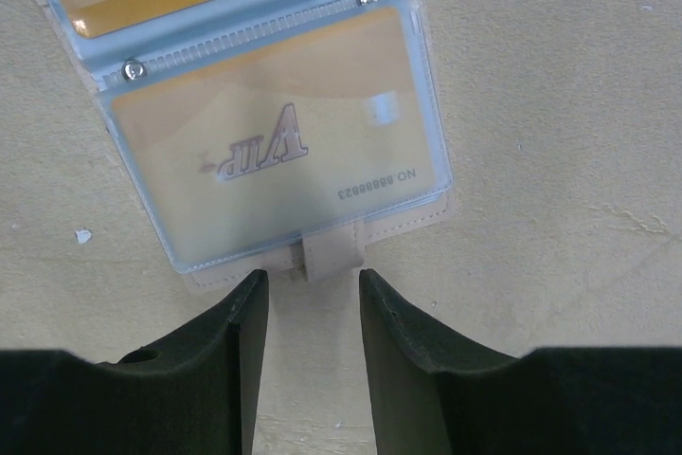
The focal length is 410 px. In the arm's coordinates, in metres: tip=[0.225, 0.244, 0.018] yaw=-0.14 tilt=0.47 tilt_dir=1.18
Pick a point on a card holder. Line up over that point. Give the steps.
Card holder: pixel (272, 114)
Spot straight below the gripper: (311, 270)
Gap right in the image ≈ -0.011 m
Gap up in the image ≈ 0.056 m
Image right, in the arm's axes = (cos(yaw), sin(yaw)) = (cos(-0.14), sin(-0.14)) = (0.990, -0.140)
Image up, in the arm's axes = (-sin(yaw), cos(yaw)) = (0.140, 0.990)
Move = gap right × image right + gap up × image up = -0.011 × (0.990, -0.140) + 0.056 × (0.140, 0.990) = (-0.003, 0.057) m
Goal = tip + move = (0.225, 0.244) + (-0.003, 0.057) = (0.222, 0.301) m
Length of the move = √((-0.003)² + 0.057²) = 0.057 m
Already lined up (within 0.02 m)? 0.057 ≥ 0.02, so no
